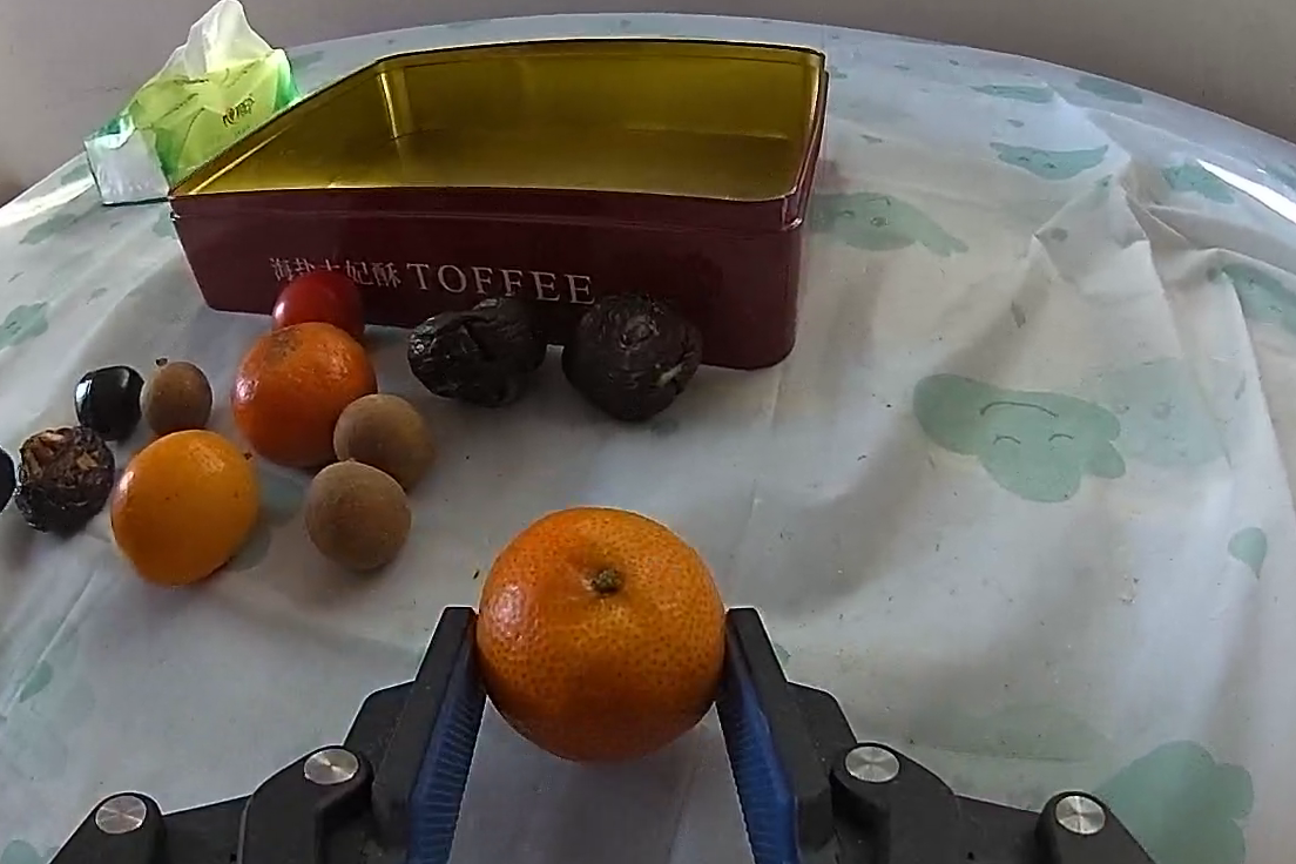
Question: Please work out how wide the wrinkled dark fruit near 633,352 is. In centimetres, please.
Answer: 3.3 cm.

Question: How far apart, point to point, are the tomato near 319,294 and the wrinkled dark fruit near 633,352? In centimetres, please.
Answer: 10.3 cm.

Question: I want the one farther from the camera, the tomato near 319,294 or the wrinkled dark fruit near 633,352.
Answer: The tomato.

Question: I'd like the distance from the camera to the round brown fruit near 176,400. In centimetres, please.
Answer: 19.3 cm.

